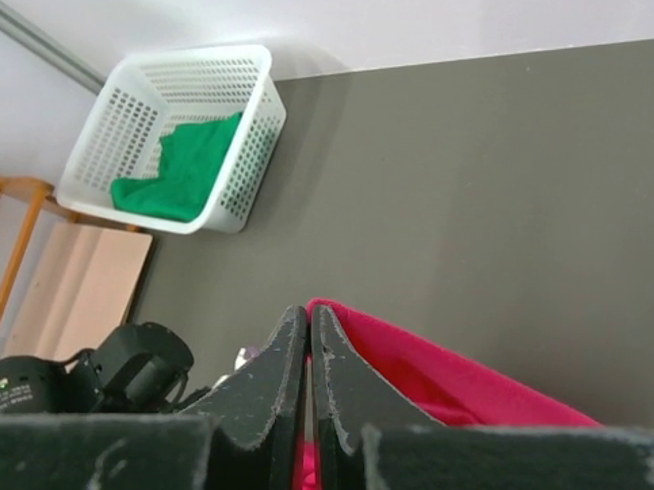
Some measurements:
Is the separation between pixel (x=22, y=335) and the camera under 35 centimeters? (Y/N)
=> N
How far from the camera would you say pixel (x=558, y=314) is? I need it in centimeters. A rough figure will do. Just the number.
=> 49
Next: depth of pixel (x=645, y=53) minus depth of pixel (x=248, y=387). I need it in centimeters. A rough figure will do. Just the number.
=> 44
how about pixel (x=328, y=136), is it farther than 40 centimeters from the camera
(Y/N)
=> Y
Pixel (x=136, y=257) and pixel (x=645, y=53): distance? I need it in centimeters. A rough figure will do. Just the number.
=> 69
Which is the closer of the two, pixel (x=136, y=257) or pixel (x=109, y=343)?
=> pixel (x=109, y=343)
